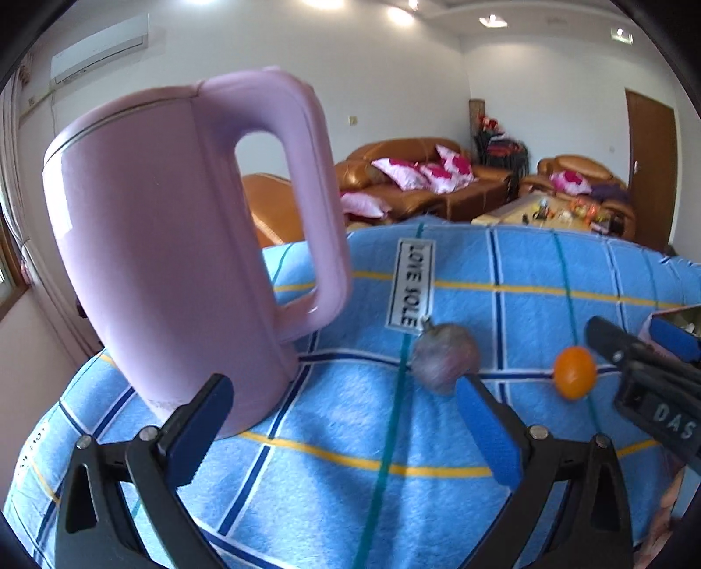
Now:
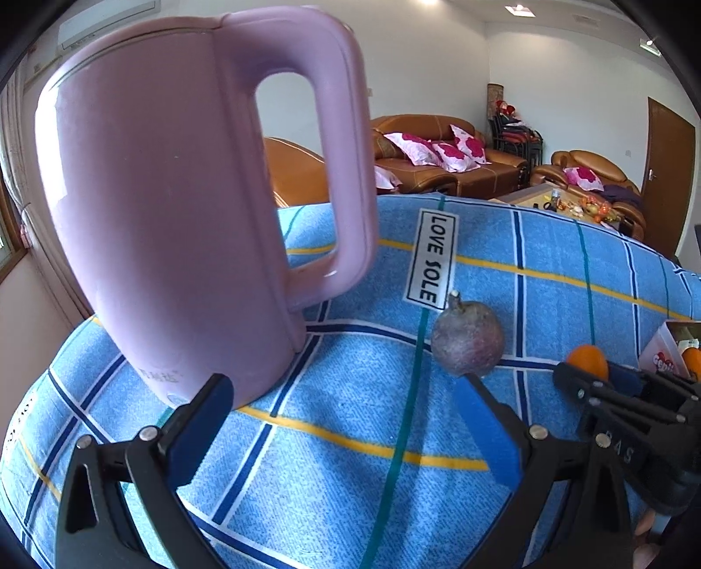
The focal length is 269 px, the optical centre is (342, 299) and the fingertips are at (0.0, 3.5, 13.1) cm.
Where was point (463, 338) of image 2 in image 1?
[437, 357]
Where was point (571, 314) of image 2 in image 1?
[551, 322]
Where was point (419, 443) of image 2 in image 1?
[404, 456]
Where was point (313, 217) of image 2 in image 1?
[301, 255]
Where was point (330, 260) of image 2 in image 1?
[312, 297]
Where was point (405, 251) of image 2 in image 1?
[385, 281]
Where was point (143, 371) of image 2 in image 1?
[151, 400]
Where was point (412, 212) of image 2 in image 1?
[391, 243]
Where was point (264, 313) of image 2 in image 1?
[257, 347]
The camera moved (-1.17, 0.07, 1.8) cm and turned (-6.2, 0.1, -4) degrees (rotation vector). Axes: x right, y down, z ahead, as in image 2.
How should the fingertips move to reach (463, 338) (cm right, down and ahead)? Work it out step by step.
Match in image 1: (437, 357)
Lens distortion: too large to triangulate
Estimated depth ~ 13.7 cm
Right of the camera ~ 6.7 cm
Down from the camera ~ 2.1 cm
From the fingertips = (right, down, depth) - fingertips = (6.7, 2.1, 13.7) - (0.0, 3.5, 13.1) = (6.7, -1.4, 0.6) cm
Between the fingers? no
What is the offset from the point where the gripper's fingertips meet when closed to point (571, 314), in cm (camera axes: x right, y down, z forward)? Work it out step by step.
Match in image 1: (551, 322)
Lens distortion: too large to triangulate
Estimated depth ~ 16.1 cm
Right of the camera ~ 18.9 cm
Down from the camera ~ 1.2 cm
From the fingertips = (right, down, depth) - fingertips = (18.9, 1.2, 16.1) - (0.0, 3.5, 13.1) = (18.9, -2.3, 3.0) cm
Between the fingers? no
